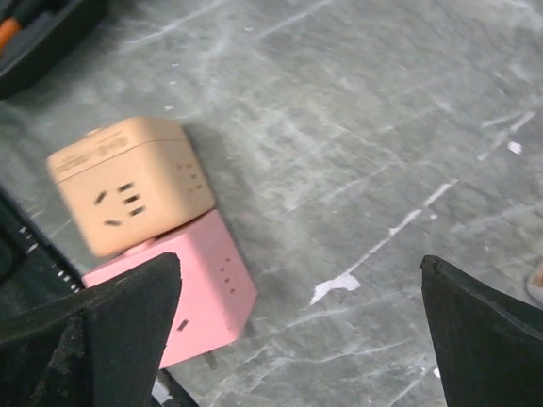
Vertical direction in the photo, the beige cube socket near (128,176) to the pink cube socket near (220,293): down.
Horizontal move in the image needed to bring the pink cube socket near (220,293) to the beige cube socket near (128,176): left.
